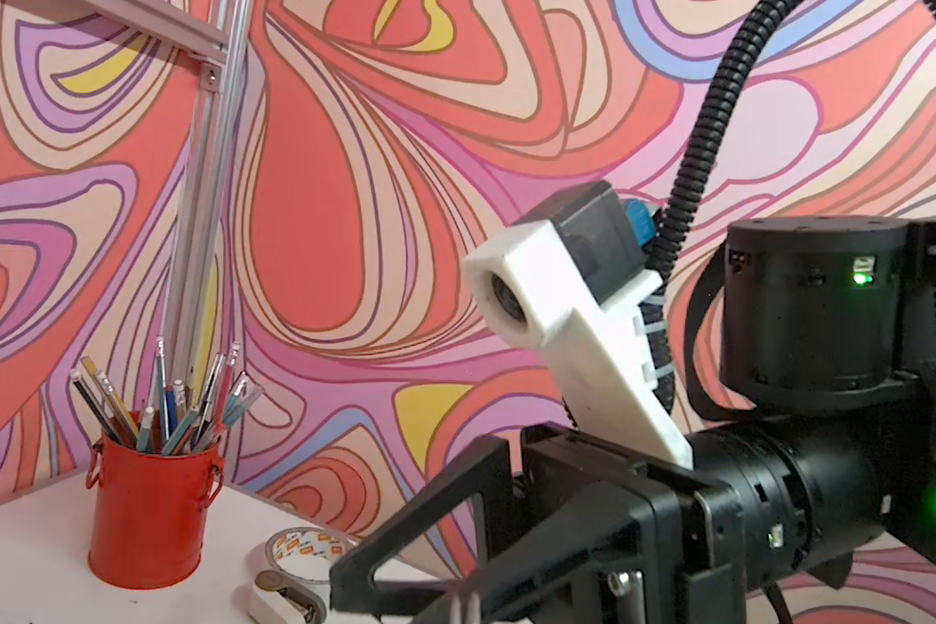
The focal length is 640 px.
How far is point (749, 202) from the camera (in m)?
0.599
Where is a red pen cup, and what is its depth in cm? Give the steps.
Pixel: (154, 493)
Edge pixels: (153, 588), (154, 455)
Size in pixels = √((154 − 153)² + (588 − 455)²) = 133 px
Actual size ≈ 11.4 cm
Depth = focal length × actual size ÷ size in pixels = 640 × 11.4 ÷ 133 = 54.9 cm
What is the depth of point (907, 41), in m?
0.545
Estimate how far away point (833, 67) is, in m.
0.564
